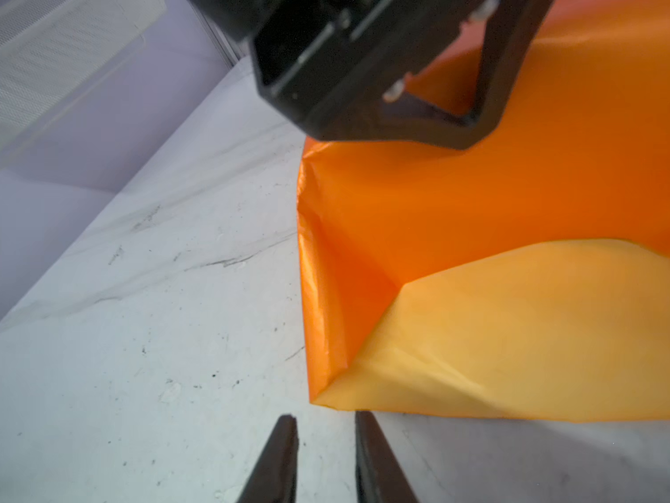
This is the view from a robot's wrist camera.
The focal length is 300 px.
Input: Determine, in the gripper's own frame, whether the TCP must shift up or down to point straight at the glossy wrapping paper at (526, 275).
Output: up
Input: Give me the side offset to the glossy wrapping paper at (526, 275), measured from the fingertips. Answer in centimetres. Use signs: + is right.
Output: +9.3
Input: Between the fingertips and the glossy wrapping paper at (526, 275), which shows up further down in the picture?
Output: the fingertips
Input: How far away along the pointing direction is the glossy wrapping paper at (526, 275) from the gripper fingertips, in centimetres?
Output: 5.8
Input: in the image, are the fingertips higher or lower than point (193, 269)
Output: lower
